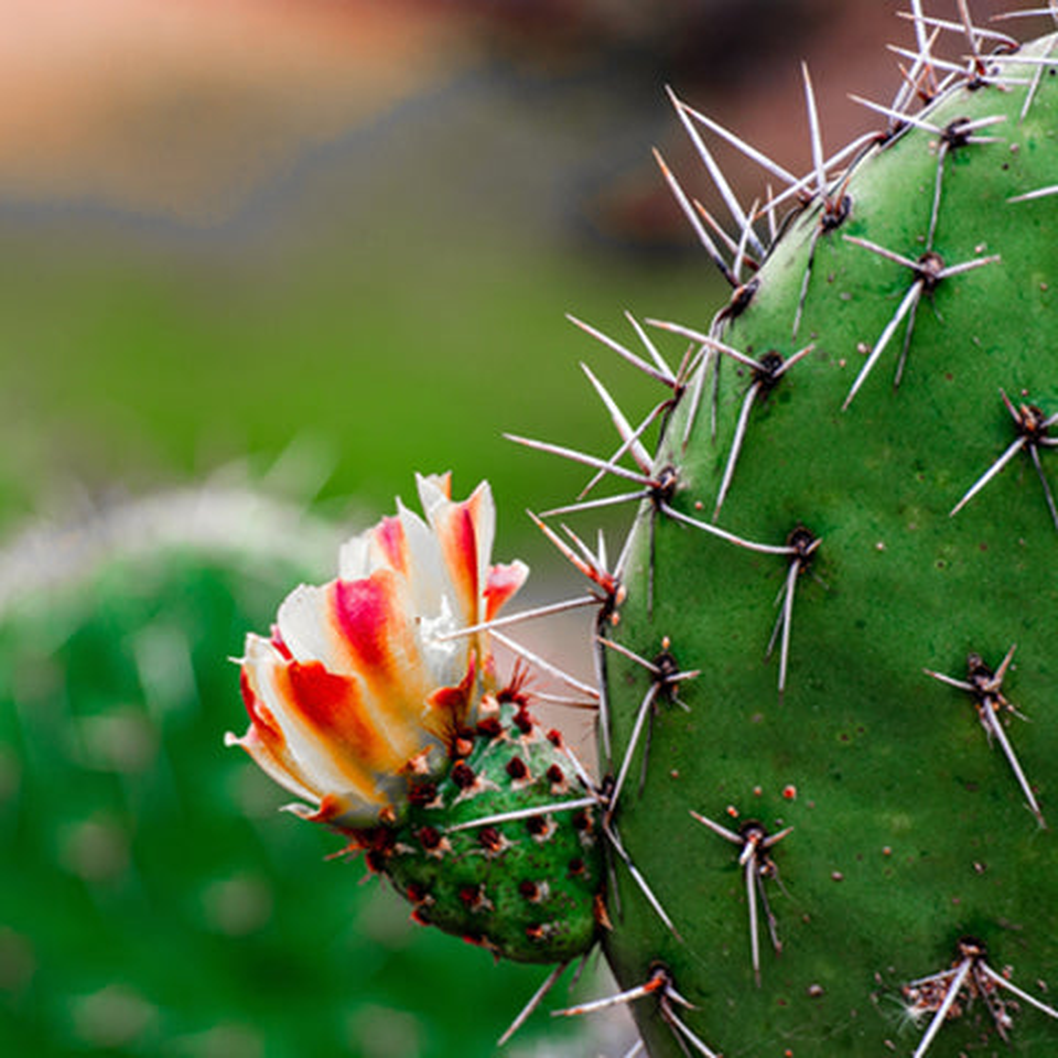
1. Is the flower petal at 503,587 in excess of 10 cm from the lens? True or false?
true
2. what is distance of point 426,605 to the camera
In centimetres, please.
Point 426,605 sits about 32.6 cm away.
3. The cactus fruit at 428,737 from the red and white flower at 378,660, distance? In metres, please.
roughly 0.015 m
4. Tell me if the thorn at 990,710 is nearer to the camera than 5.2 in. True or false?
false
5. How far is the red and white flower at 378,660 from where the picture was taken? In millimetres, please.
Depth: 318 mm.
